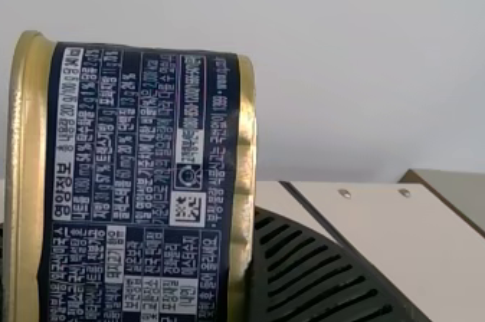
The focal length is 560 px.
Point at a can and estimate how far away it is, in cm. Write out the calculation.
Location: (133, 140)
Opposite edges: (4, 250), (250, 260)
Span in the image = √((250 − 4)² + (260 − 250)²) = 246 px
True span ≈ 4.6 cm
Depth = focal length × true span / span in the image = 560 × 4.6 / 246 = 10.5 cm
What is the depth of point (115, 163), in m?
0.104
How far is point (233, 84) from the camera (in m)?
0.106
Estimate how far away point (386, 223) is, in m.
0.530
